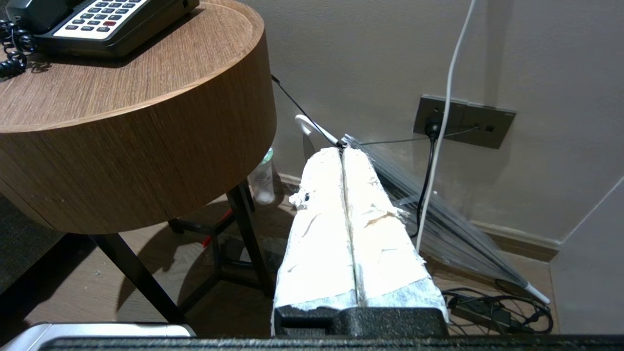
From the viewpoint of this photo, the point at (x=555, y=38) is 18.6 inches away.
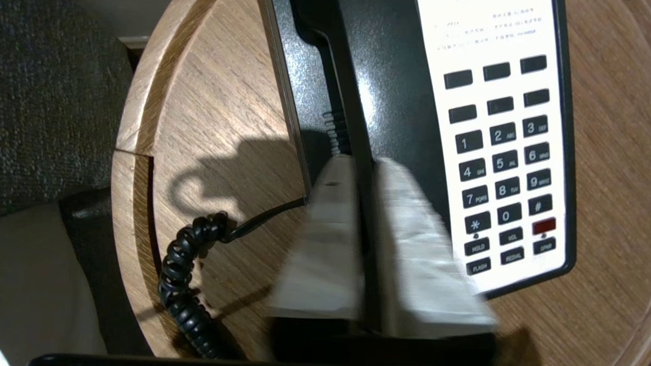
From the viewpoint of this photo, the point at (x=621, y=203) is 10.5 inches away.
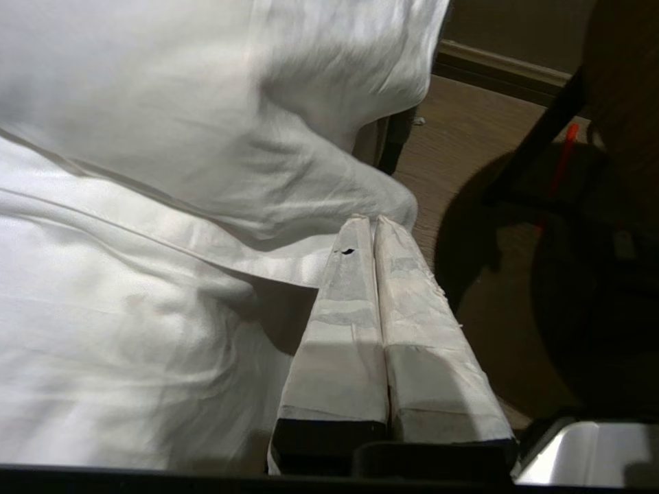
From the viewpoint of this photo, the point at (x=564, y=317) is 28.9 inches away.
